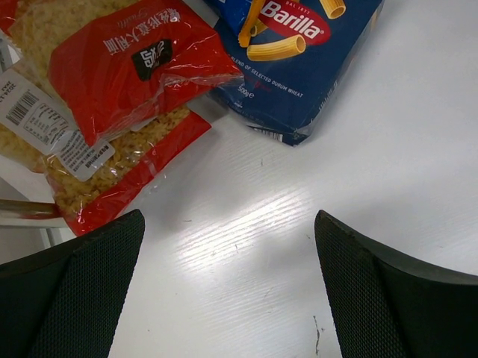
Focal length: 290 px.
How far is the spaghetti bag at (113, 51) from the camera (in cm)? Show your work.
Actual size: about 14.3 cm
Edges: (49, 82), (194, 13)
Size in the image = sqrt((194 - 49)^2 + (82 - 13)^2) = 161 px
Depth = focal length * actual size / size in the image = 290 * 14.3 / 161 = 25.8 cm
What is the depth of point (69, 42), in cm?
24.1
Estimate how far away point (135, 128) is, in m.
0.284
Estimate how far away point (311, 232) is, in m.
0.335
